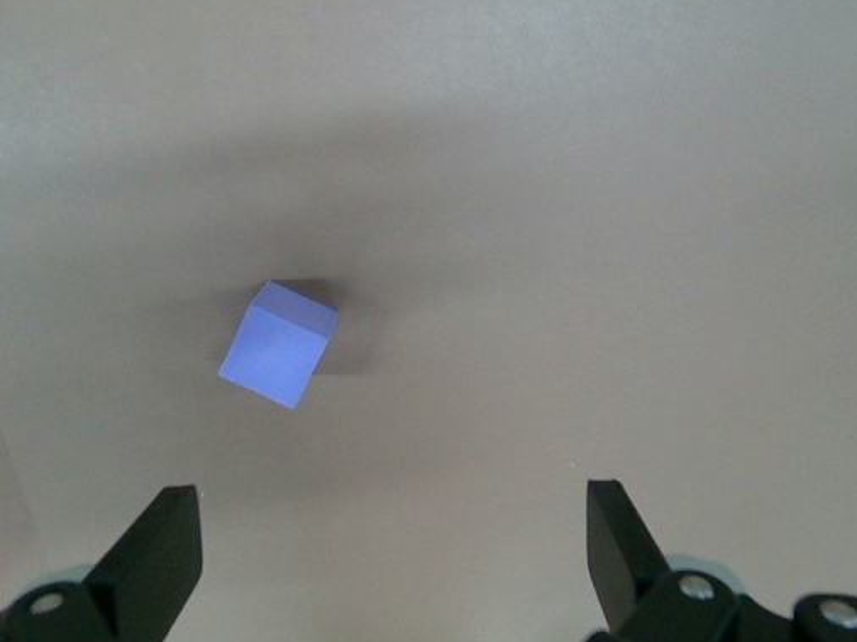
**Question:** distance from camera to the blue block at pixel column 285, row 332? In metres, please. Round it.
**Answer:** Somewhere near 0.46 metres.

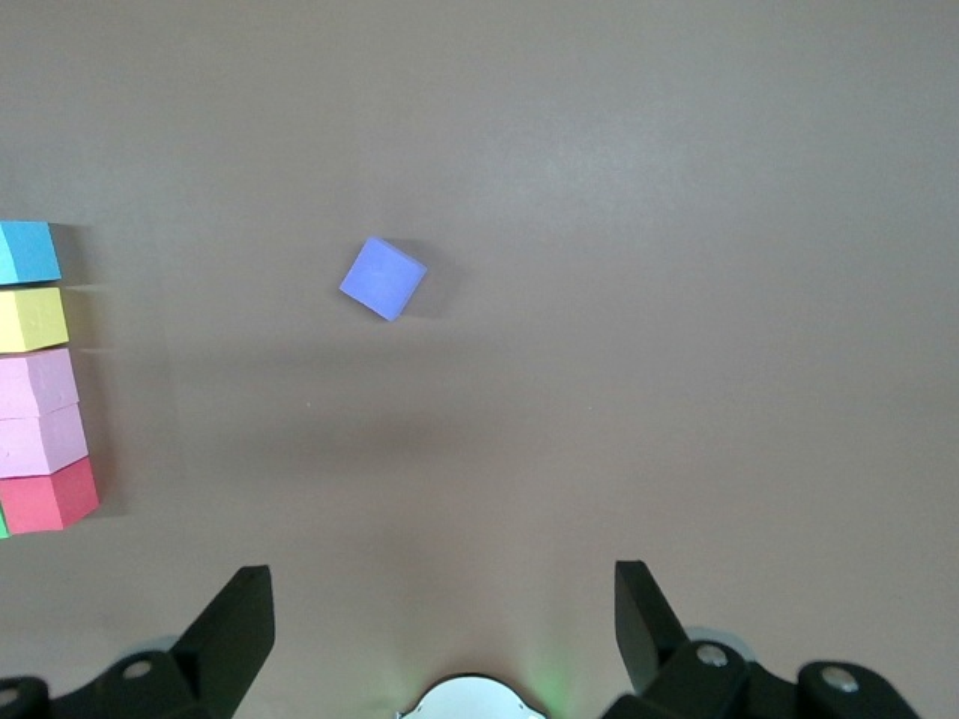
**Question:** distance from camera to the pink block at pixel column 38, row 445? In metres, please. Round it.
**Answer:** Somewhere near 0.58 metres.

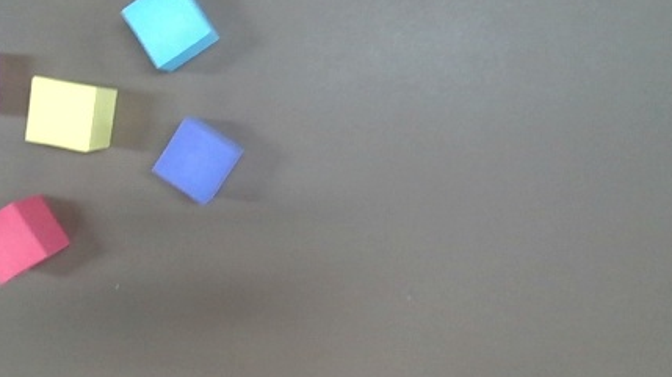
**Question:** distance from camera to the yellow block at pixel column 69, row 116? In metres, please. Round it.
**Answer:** Somewhere near 0.56 metres.

